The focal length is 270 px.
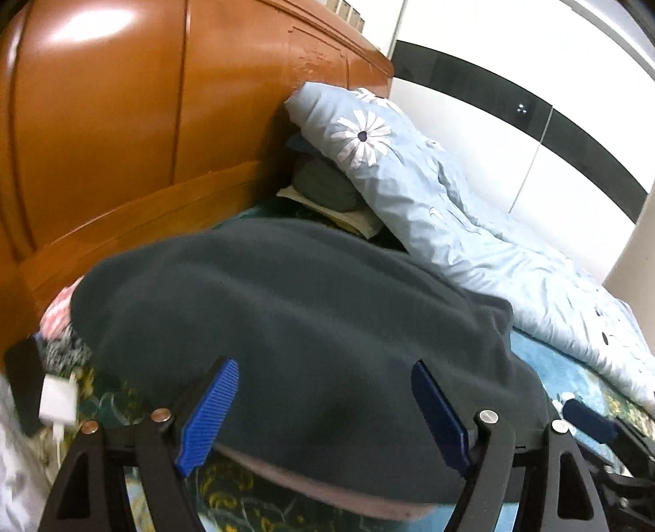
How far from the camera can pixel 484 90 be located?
3.704 ft

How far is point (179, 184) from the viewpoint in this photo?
0.411m

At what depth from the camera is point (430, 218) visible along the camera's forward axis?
476mm

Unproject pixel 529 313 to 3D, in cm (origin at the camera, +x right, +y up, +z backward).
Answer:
(42.2, -9.2, -44.3)

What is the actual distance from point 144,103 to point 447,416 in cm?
44.7

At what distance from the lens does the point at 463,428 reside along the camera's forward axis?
61 millimetres

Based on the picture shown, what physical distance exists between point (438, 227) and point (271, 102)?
431mm

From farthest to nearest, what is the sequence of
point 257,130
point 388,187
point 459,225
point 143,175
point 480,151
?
1. point 480,151
2. point 459,225
3. point 257,130
4. point 388,187
5. point 143,175

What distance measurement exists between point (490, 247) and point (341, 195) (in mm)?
392

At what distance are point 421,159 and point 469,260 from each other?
10.97 inches

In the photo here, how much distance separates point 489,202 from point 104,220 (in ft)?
5.778

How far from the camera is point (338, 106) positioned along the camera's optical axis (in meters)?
0.457

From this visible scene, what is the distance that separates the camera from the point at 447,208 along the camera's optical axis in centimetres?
65.4

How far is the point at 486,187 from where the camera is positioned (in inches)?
54.39

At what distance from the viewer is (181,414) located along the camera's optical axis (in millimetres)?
64

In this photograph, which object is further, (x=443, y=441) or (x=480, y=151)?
(x=480, y=151)

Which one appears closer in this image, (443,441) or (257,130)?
(443,441)

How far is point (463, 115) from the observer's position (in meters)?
1.245

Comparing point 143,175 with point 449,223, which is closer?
point 143,175

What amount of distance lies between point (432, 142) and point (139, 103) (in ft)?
3.444

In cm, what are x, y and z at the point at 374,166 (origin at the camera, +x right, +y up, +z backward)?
(8.0, 16.9, -43.1)

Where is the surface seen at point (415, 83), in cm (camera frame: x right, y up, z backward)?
(51.3, 107.3, -126.4)

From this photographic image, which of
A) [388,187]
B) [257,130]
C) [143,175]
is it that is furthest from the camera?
[257,130]
